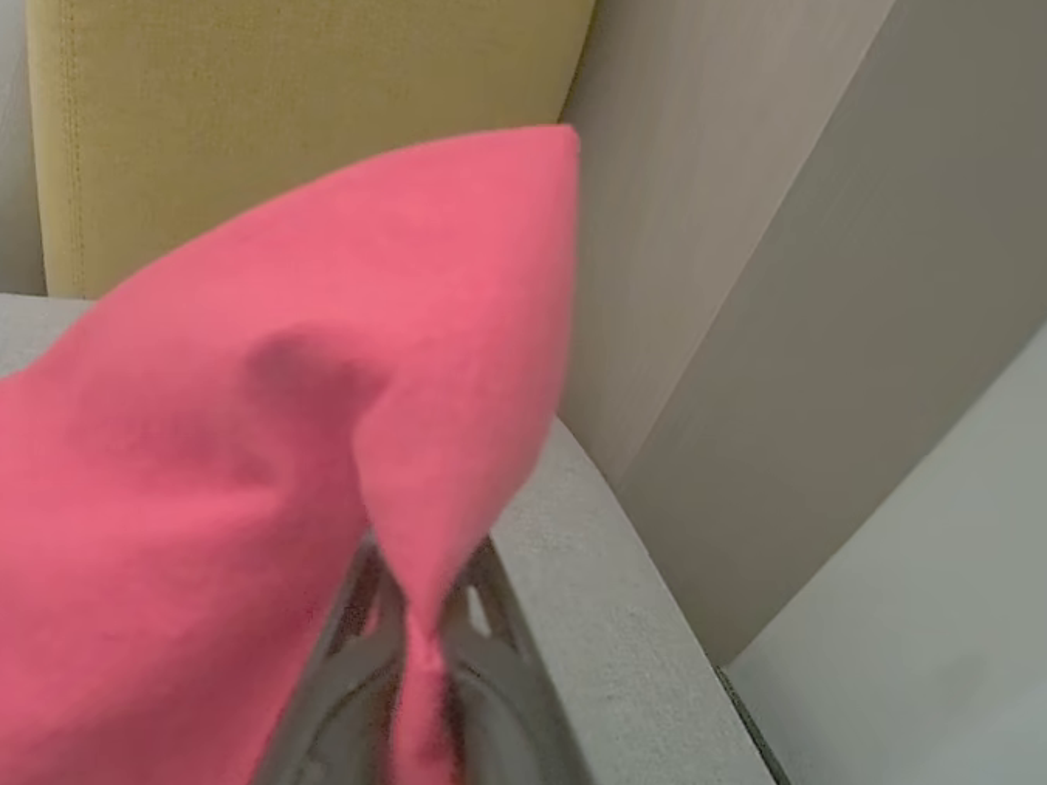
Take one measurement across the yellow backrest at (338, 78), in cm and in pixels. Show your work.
Actual span ≈ 29.6 cm
Endpoints: (31, 78), (570, 78)
Span in pixels = 570 - 31 = 539 px
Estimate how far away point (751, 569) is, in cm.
51.3
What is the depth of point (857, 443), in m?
0.437
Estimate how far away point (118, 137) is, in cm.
40.6
